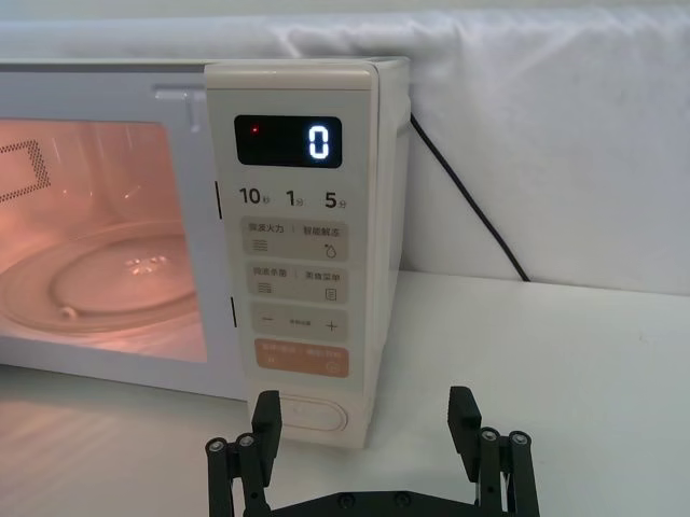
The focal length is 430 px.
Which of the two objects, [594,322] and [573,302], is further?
[573,302]

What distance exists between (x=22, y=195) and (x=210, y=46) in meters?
0.28

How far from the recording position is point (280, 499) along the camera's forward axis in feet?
0.90

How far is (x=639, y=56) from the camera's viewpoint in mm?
395

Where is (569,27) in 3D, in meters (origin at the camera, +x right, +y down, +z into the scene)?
(0.215, -0.223, 0.400)

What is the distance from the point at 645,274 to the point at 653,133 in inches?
6.47

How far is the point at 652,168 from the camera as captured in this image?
1.424 feet

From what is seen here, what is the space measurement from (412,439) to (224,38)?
0.45 m

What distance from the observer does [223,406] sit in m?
0.34

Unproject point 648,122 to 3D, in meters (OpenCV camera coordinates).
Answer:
(0.301, -0.138, 0.416)

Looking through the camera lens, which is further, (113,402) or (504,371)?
(504,371)

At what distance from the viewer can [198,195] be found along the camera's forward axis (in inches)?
8.81

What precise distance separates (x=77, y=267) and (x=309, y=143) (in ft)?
1.22

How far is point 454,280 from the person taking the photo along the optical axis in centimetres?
53.0

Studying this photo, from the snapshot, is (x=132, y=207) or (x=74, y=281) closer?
(x=74, y=281)

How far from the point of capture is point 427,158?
1.589ft

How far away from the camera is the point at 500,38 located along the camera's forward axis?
414mm
